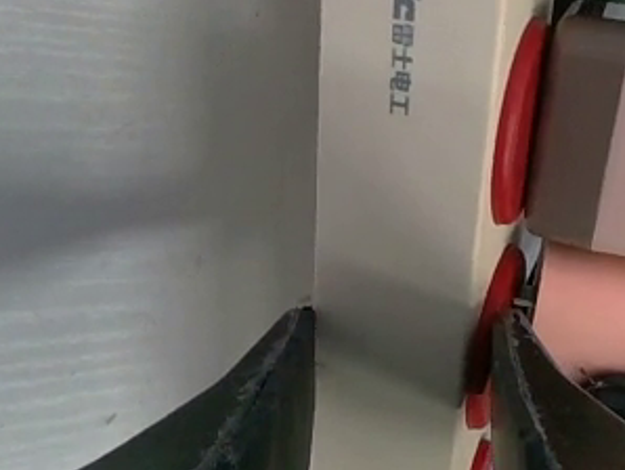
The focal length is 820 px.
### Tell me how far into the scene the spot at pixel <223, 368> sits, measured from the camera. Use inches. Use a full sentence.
Looking through the camera, the spot at pixel <223, 368> is about 7.9in away.

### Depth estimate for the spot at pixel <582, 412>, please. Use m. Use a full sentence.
The distance between the lens and the spot at pixel <582, 412> is 0.094m.

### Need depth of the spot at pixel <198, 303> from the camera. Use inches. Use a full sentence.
Looking through the camera, the spot at pixel <198, 303> is about 7.3in away.

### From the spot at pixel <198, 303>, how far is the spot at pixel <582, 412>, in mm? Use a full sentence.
Measured point to point, the spot at pixel <198, 303> and the spot at pixel <582, 412> are 109mm apart.

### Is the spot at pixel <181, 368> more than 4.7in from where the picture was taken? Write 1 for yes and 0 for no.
1

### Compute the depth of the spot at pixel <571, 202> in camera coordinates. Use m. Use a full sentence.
In this image, the depth of the spot at pixel <571, 202> is roughly 0.134m.

